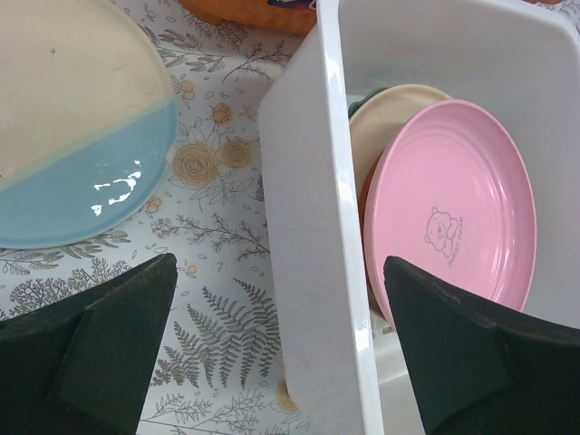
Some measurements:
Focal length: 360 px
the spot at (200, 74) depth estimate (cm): 32.5
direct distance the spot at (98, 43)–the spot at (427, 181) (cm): 28.6
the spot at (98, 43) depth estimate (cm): 28.8
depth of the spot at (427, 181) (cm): 27.0
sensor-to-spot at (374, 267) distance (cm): 21.9
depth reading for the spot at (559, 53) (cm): 30.6
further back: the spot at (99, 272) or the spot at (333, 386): spot at (99, 272)
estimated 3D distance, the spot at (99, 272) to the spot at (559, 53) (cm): 43.0
